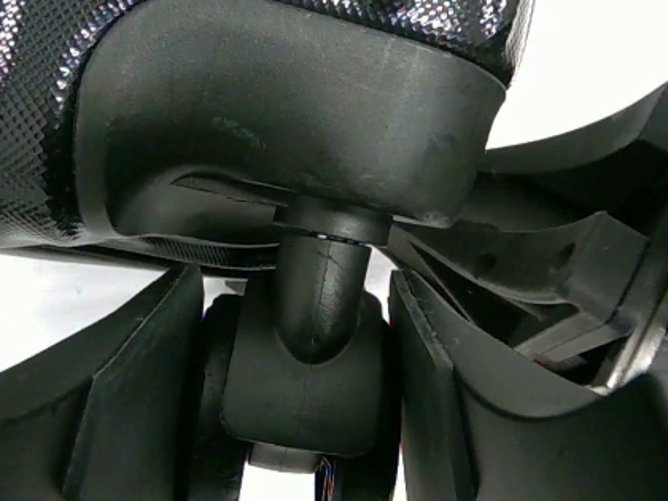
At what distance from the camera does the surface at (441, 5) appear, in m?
0.103
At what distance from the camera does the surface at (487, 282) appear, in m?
0.167
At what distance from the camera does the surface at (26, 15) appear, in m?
0.092
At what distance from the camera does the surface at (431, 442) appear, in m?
0.095
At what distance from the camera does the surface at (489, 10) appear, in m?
0.106
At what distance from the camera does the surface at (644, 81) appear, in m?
0.343
